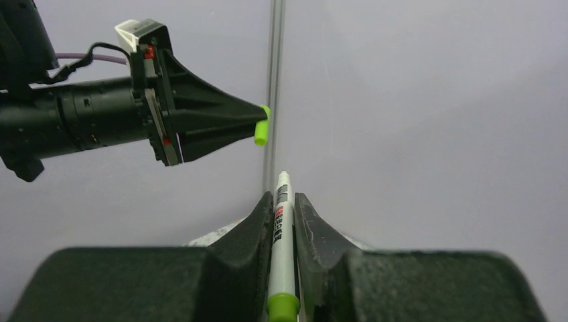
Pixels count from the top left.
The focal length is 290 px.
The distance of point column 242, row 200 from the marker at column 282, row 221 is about 85.7 cm.
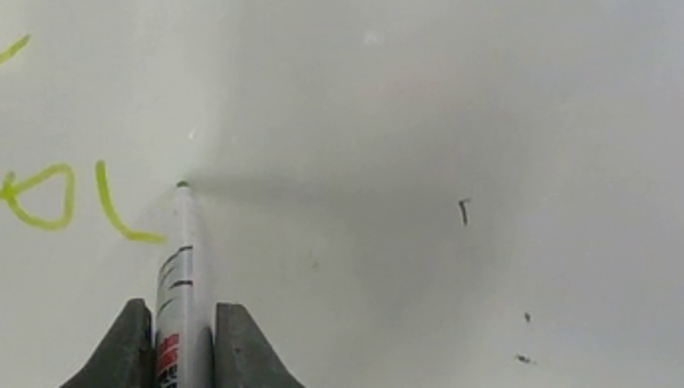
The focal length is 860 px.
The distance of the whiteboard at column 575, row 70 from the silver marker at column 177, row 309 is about 11.6 cm.
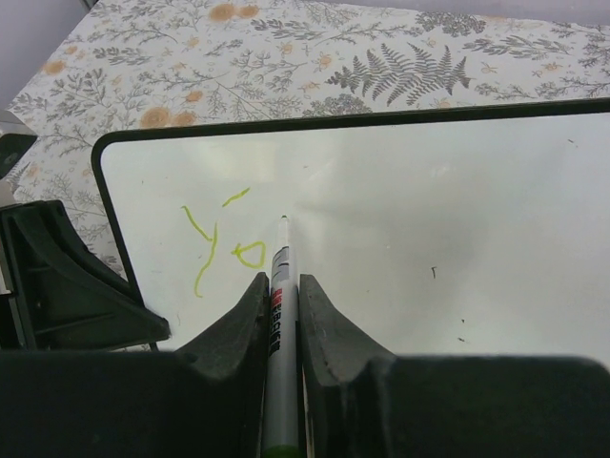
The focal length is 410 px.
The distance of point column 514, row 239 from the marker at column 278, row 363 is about 15.5 cm.
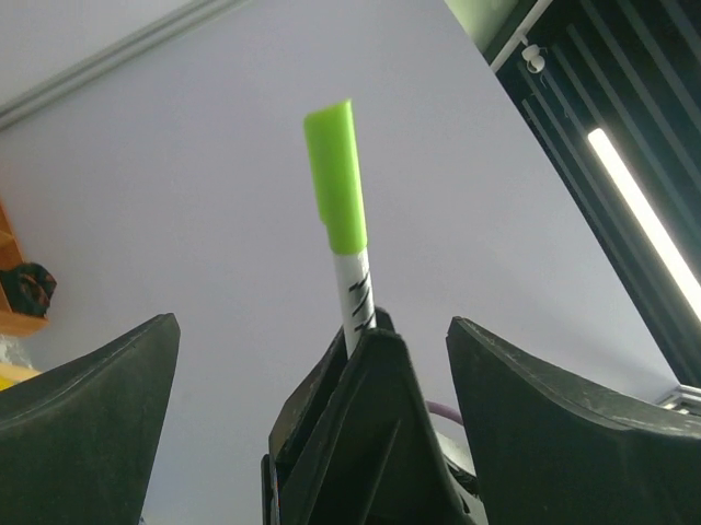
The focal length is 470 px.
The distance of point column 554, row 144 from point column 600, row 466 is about 282.3 cm.
